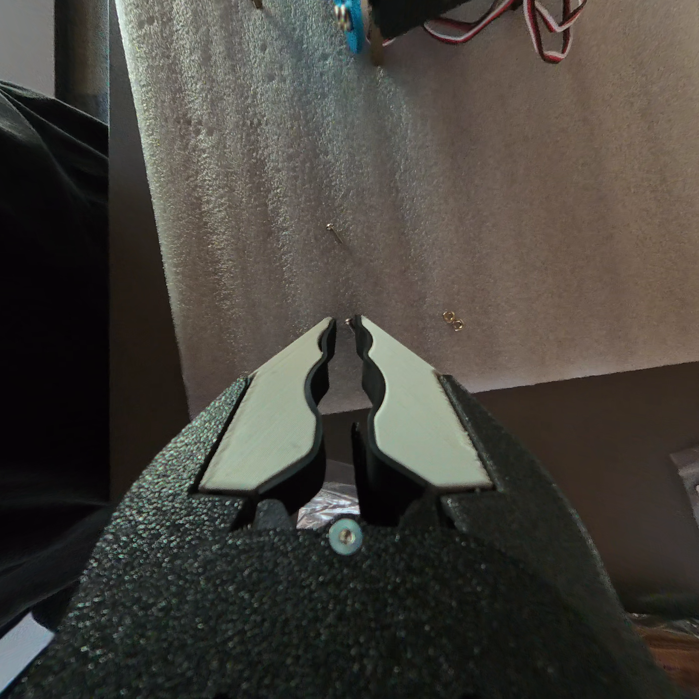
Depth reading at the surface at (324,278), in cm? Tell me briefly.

Its depth is about 15.7 cm.

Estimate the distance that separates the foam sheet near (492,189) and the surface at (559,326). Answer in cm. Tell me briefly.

Straight line: 7.6 cm.

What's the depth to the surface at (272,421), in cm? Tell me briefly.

The surface at (272,421) sits about 7.9 cm away.

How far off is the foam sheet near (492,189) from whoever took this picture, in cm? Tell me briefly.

Depth: 14.7 cm.

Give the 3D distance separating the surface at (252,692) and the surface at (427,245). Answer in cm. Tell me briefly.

Close to 15.9 cm.

